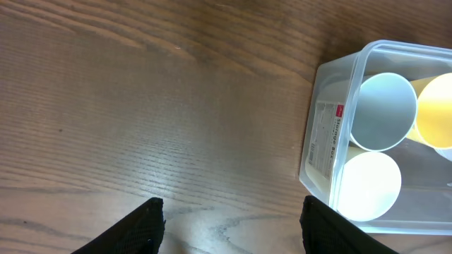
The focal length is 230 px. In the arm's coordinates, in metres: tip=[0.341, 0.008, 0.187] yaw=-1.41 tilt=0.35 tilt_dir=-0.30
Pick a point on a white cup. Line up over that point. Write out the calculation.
White cup: at (386, 106)
Spot straight below the gripper: (201, 132)
Offset right in the image ≈ 0.194 m
Offset up in the image ≈ 0.037 m
Image right, in the arm's axes = (cos(yaw), sin(yaw)) = (cos(-1.41), sin(-1.41)) = (0.160, -0.987)
Image up, in the arm's axes = (-sin(yaw), cos(yaw)) = (0.987, 0.160)
Move = offset right × image right + offset up × image up = 0.194 × (0.160, -0.987) + 0.037 × (0.987, 0.160) = (0.068, -0.186) m
New position = tip + move = (0.341, 0.008) + (0.068, -0.186) = (0.409, -0.178) m
Distance to move = √(0.068² + (-0.186)²) = 0.198 m
Lined up to begin with (within 0.02 m)? 0.198 ≥ 0.02, so no
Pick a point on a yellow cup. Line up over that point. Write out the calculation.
Yellow cup: at (431, 132)
Spot straight below the gripper: (201, 132)
Offset right in the image ≈ 0.235 m
Offset up in the image ≈ 0.011 m
Image right, in the arm's axes = (cos(yaw), sin(yaw)) = (cos(-1.41), sin(-1.41)) = (0.160, -0.987)
Image up, in the arm's axes = (-sin(yaw), cos(yaw)) = (0.987, 0.160)
Move = offset right × image right + offset up × image up = 0.235 × (0.160, -0.987) + 0.011 × (0.987, 0.160) = (0.048, -0.230) m
New position = tip + move = (0.341, 0.008) + (0.048, -0.230) = (0.389, -0.222) m
Distance to move = √(0.048² + (-0.230)²) = 0.235 m
Lined up to begin with (within 0.02 m)? 0.235 ≥ 0.02, so no
